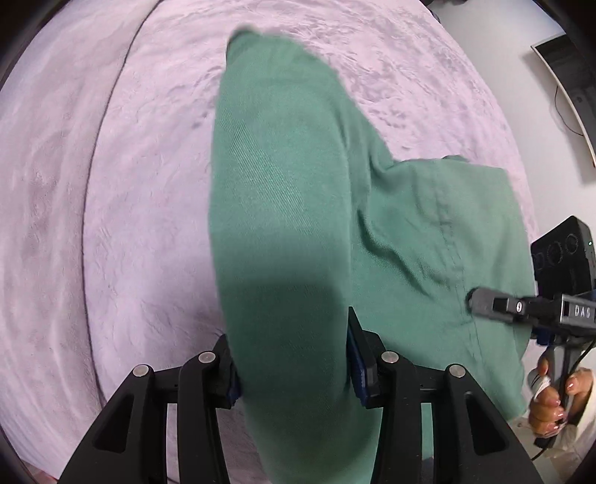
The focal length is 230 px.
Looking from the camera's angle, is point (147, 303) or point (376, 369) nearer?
point (376, 369)

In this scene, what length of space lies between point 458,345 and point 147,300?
240mm

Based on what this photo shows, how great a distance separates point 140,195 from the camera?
0.134m

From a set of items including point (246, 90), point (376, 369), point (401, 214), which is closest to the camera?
point (376, 369)

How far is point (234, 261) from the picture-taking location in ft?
0.302

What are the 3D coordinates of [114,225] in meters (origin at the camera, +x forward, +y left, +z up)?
(0.127, 0.139, 0.020)

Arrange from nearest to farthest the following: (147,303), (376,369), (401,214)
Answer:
1. (376,369)
2. (147,303)
3. (401,214)

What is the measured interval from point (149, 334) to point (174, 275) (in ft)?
0.159

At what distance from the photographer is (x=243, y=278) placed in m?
0.090

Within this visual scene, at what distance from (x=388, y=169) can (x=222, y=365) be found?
0.527ft

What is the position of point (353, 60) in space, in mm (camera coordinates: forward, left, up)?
(211, -68, 246)

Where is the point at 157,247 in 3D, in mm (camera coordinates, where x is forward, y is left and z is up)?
(134, 97, 3)

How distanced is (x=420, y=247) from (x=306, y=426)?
0.142 meters

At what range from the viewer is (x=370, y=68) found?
0.709 ft

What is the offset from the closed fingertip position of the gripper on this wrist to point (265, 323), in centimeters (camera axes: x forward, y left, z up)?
(-4.5, 1.3, 0.6)

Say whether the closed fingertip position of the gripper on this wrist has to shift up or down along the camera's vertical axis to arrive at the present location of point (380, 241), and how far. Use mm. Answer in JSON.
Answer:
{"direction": "up", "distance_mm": 41}

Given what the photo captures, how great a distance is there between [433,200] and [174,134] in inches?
8.69

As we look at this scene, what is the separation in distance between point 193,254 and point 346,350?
0.111 metres

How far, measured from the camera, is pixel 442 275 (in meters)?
0.159

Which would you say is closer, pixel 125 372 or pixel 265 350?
pixel 265 350

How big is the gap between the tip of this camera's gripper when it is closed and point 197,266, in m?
0.073

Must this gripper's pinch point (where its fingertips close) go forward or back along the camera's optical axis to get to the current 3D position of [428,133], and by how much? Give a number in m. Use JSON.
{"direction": "forward", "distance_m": 0.103}

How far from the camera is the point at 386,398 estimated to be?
0.062m

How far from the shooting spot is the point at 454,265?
167mm

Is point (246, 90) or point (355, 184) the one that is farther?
point (355, 184)

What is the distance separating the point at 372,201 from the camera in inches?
5.72

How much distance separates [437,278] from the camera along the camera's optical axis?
157 millimetres
